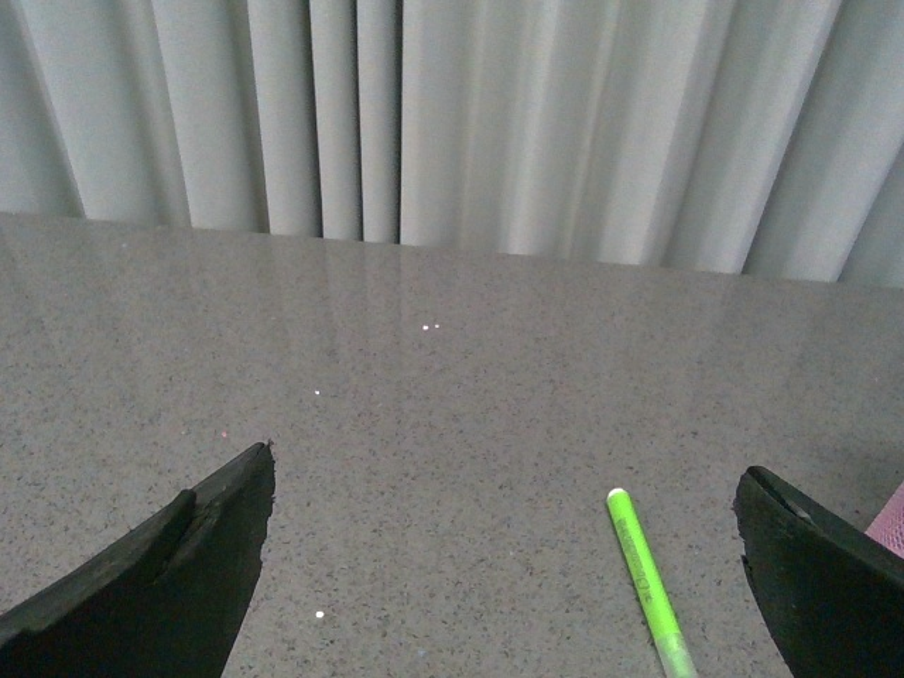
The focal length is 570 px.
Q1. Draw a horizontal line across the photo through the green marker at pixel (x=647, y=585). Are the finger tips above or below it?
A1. In the photo, the finger tips are above the green marker at pixel (x=647, y=585).

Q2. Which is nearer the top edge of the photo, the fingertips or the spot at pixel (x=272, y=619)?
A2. The fingertips are closer to the top edge than the spot at pixel (x=272, y=619).

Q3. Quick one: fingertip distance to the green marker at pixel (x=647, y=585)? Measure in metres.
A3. Around 0.262 m, I'd say.

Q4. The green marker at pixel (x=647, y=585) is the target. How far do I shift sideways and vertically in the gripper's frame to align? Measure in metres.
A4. The gripper should go 0.102 m to the right and 0.204 m down.

